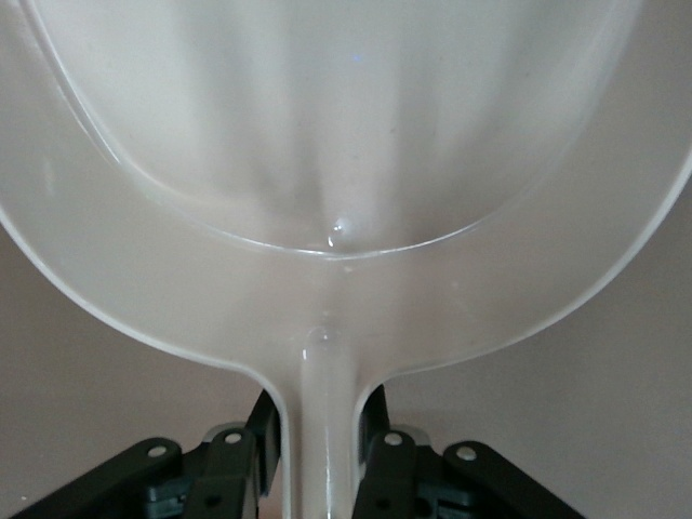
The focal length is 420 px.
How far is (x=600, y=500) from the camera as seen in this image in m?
0.284

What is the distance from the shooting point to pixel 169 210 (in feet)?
0.591

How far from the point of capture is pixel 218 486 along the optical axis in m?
0.091

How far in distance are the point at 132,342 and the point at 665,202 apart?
0.804 feet

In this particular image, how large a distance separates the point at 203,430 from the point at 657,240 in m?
0.268

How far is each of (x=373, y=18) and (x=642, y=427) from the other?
269 mm

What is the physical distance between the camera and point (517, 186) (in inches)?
6.79

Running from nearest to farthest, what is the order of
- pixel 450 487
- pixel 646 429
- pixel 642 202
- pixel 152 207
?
pixel 450 487 → pixel 642 202 → pixel 152 207 → pixel 646 429

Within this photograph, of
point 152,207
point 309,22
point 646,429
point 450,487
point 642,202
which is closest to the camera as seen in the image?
point 450,487

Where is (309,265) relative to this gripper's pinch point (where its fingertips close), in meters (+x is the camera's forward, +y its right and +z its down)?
(0.024, -0.007, -0.062)

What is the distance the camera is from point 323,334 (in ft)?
0.524

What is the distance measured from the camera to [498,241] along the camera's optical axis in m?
0.170

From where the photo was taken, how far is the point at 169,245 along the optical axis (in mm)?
170

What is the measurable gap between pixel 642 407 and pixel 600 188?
0.167 metres

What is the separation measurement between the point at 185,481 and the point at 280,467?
0.125 metres

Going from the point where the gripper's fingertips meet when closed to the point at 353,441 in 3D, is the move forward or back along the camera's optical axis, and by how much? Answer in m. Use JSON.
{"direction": "back", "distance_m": 0.029}

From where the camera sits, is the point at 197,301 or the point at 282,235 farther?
the point at 282,235

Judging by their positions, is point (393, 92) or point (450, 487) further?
point (393, 92)

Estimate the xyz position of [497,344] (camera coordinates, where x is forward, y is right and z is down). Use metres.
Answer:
(0.141, 0.050, 0.027)

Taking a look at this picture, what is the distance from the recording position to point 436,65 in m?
0.159

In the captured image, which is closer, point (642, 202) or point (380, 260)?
point (642, 202)

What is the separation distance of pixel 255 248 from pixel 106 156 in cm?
7.0

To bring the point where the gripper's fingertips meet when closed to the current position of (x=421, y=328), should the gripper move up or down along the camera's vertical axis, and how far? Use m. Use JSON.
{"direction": "up", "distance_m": 0.038}

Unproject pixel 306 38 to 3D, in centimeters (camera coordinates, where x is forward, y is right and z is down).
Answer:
(15.5, -1.6, -8.4)

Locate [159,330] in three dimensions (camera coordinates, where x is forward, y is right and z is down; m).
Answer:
(0.142, -0.065, 0.023)

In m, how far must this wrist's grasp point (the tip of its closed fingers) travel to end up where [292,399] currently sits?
0.031

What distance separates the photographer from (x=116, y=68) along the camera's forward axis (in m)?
0.158
